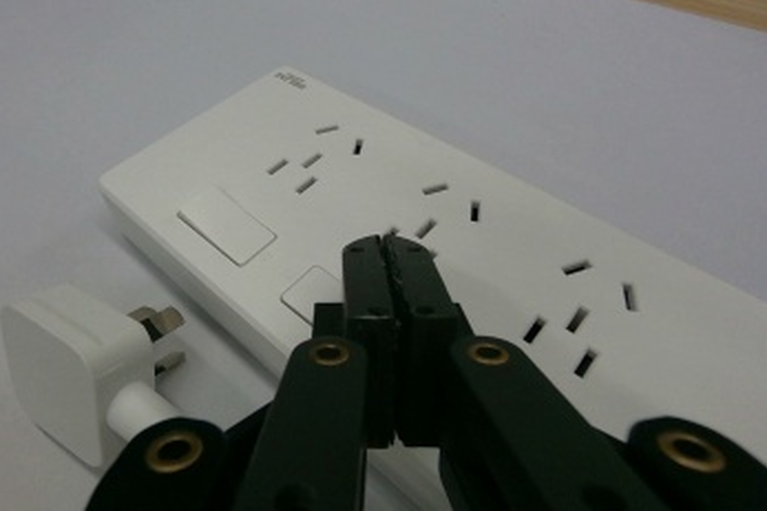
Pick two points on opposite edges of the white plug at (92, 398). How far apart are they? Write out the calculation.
Actual size ≈ 3.9 cm
Edge pixels: (92, 299), (92, 465)
Size in pixels = 465 - 299 = 166 px
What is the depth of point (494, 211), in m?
0.136
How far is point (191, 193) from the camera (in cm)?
14.6
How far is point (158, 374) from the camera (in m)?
0.136
